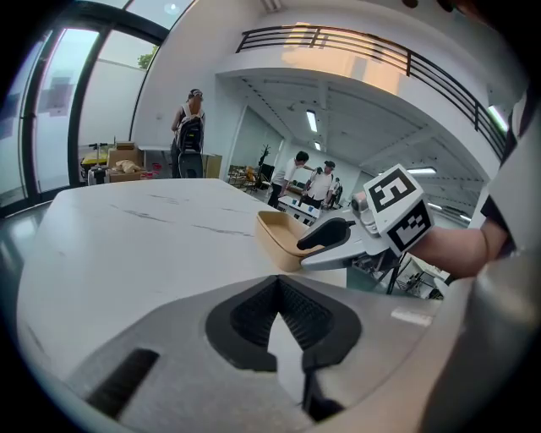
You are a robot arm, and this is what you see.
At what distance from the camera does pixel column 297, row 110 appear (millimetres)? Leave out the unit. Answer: 3087
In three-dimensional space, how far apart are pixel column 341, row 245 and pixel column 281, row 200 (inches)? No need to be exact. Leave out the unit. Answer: 65
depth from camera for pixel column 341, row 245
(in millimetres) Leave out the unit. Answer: 165
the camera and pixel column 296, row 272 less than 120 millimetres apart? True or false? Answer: false
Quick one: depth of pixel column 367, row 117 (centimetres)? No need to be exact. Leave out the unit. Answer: 204
